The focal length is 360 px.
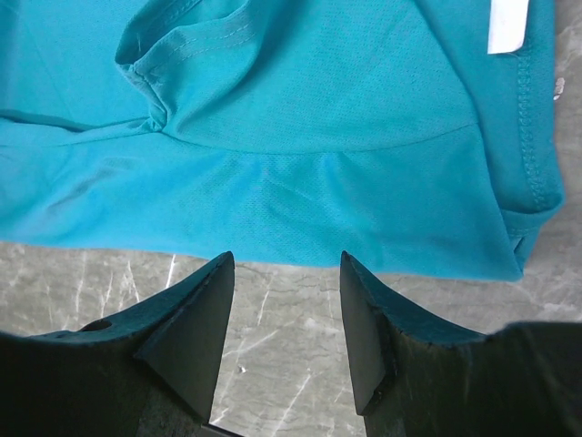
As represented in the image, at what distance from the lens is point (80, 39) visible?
228mm

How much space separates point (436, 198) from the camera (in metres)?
0.18

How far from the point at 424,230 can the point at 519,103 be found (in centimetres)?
7.2

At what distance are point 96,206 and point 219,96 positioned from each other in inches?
5.21

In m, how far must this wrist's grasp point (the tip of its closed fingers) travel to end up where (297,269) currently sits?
0.08

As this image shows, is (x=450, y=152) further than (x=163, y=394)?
Yes

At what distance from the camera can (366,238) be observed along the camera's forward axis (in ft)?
0.64

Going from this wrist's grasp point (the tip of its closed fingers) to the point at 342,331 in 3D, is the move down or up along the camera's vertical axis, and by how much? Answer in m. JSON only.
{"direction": "down", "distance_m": 0.056}

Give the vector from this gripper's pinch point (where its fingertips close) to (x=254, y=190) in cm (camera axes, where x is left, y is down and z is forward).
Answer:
(2.0, -3.3, 5.7)

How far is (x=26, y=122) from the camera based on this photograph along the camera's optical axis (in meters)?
0.27

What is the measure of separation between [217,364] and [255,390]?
0.18 m

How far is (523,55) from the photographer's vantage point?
14.9cm

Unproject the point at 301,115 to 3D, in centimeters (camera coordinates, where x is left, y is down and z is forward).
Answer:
(-0.2, -5.4, 19.2)

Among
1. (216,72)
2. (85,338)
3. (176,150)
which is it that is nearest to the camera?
(85,338)

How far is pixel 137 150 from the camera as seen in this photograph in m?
0.23

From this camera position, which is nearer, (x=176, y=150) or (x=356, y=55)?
(x=356, y=55)

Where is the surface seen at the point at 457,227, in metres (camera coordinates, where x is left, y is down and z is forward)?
(-0.079, 0.005, 0.177)

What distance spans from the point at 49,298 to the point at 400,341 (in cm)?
37.9

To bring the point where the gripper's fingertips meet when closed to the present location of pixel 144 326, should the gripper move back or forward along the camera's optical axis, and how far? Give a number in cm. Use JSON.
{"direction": "back", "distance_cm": 7.6}

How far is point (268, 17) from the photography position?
17.1 centimetres

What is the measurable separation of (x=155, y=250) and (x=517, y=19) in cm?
23.8

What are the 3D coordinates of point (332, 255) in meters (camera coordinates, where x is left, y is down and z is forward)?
(-0.019, 0.022, 0.204)

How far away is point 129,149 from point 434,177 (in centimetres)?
18.5

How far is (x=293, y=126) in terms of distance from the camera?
0.641 ft

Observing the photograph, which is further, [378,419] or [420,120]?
[420,120]

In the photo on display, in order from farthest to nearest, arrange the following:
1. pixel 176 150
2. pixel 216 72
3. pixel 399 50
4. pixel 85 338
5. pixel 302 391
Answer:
pixel 302 391 → pixel 176 150 → pixel 216 72 → pixel 399 50 → pixel 85 338

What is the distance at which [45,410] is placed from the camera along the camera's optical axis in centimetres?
4.5
